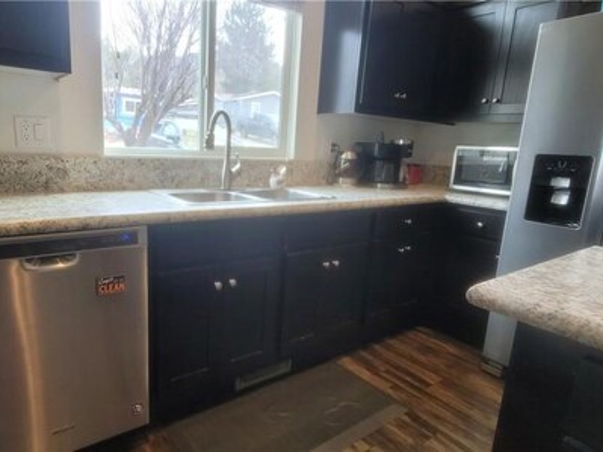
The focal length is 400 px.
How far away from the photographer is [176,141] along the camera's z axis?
1.99 metres

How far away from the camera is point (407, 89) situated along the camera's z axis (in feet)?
8.19

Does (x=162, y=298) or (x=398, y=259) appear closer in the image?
(x=162, y=298)

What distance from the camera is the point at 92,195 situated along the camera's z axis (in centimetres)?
153

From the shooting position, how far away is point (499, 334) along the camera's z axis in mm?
2079

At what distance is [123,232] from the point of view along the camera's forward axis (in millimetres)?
1217

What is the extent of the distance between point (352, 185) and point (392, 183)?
0.24 meters

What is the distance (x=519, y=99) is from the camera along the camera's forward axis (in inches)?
93.6

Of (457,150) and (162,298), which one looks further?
(457,150)

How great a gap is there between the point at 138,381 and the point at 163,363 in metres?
0.11

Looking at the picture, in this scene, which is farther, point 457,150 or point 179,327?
point 457,150

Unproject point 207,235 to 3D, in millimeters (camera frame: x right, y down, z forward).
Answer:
(-347, 33, 1430)

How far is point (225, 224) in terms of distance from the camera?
1.47 meters

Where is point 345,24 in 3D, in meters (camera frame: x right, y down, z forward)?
(0.24, -1.15, 2.32)

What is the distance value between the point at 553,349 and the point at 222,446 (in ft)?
3.92

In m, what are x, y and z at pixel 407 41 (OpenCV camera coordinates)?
(0.61, -1.09, 2.43)

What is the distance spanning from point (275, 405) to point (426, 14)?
91.9 inches

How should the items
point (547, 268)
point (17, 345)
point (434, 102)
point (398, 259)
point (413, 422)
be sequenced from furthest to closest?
point (434, 102) → point (398, 259) → point (413, 422) → point (17, 345) → point (547, 268)

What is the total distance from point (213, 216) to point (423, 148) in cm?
217

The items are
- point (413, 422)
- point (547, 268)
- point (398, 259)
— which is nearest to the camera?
point (547, 268)

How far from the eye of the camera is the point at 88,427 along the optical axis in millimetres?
1250

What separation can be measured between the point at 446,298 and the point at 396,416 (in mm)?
929

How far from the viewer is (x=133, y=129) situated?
1843 millimetres
